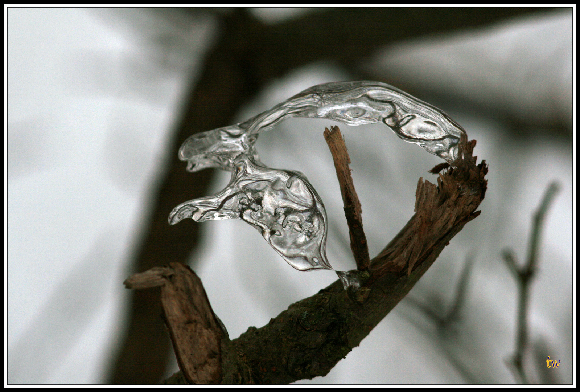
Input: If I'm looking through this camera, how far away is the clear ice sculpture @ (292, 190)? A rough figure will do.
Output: About 22 cm.
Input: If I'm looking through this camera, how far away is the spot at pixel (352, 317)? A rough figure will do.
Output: About 20 cm.
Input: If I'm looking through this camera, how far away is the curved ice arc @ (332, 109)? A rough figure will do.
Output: About 22 cm.
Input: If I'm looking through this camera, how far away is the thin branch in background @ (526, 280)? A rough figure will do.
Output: About 27 cm.
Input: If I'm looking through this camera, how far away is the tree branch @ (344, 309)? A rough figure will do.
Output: About 20 cm.
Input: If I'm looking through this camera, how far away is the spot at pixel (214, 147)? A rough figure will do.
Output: About 23 cm.
